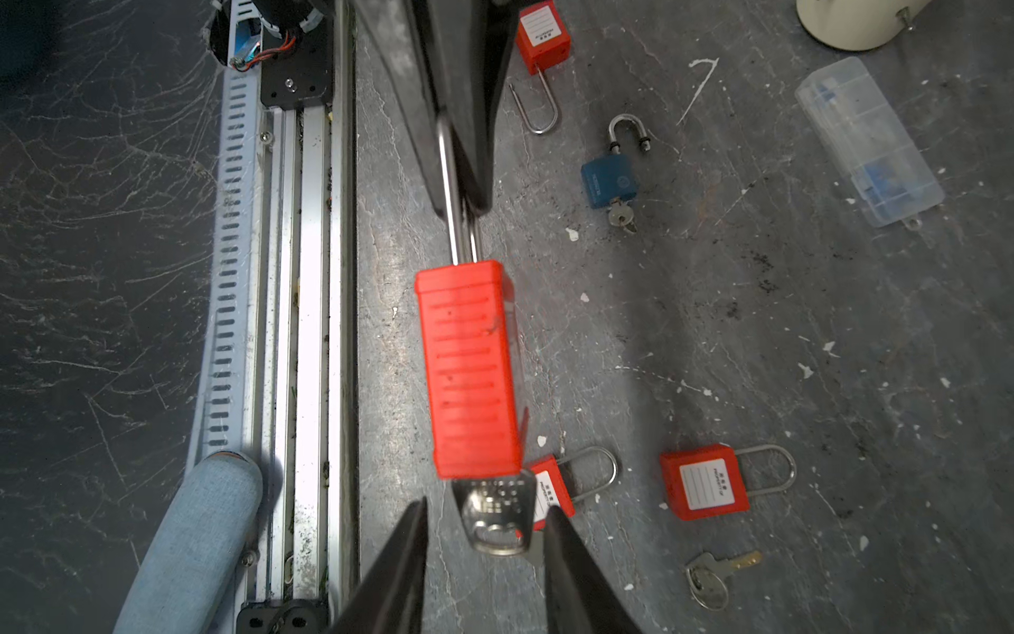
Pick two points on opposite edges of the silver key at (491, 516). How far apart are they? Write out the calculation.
Real size: about 1.8 cm
Opposite edges: (461, 521), (534, 510)
Apparent size = sqrt((534 - 461)^2 + (521 - 510)^2) = 74 px
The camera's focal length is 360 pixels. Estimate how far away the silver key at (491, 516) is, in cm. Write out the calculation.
Distance from the camera = focal length * real size / apparent size = 360 * 1.8 / 74 = 8.8 cm
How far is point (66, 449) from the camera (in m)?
0.323
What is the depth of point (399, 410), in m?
0.297
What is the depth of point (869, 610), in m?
0.240
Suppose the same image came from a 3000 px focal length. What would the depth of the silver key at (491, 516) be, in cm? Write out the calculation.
Distance from the camera = focal length * real size / apparent size = 3000 * 1.8 / 74 = 73.0 cm
